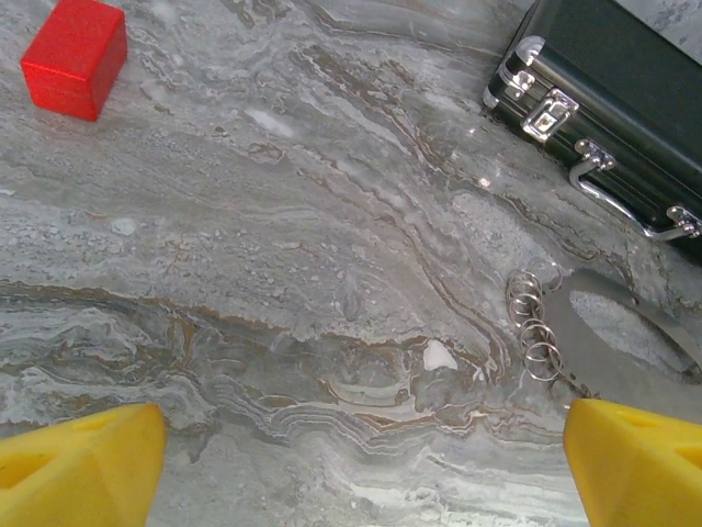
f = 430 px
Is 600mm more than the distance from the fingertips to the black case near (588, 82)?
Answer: Yes
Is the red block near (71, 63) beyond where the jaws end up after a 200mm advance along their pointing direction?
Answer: No
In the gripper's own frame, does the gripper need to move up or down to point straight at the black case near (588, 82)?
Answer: Up
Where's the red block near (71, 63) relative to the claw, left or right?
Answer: Left
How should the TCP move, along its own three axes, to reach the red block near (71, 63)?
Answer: Left 143mm, up 71mm, forward 161mm
